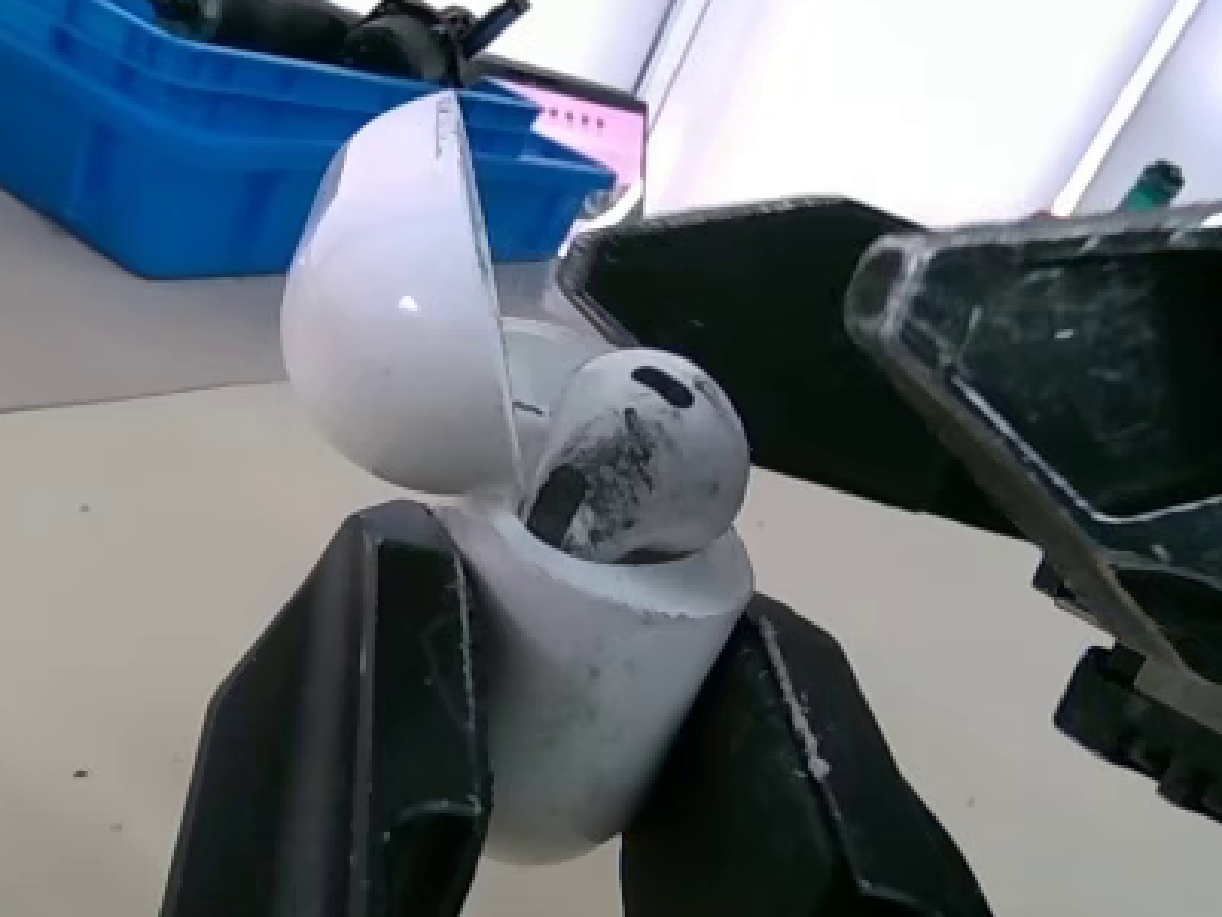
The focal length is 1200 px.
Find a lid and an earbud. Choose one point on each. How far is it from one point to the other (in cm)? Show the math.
Lid: pixel (394, 354), depth ~ 7.0 cm
Earbud: pixel (644, 461), depth ~ 7.4 cm
Difference in the image plane ~ 1.6 cm
Depth difference = 7.4 - 7.0 = 0.4 cm
Distance = sqrt(difference in the image plane**2 + depth difference**2) = sqrt(1.6**2 + 0.4**2) = 1.6 cm
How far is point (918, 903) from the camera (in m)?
0.061
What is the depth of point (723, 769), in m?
0.071
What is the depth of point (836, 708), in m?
0.069
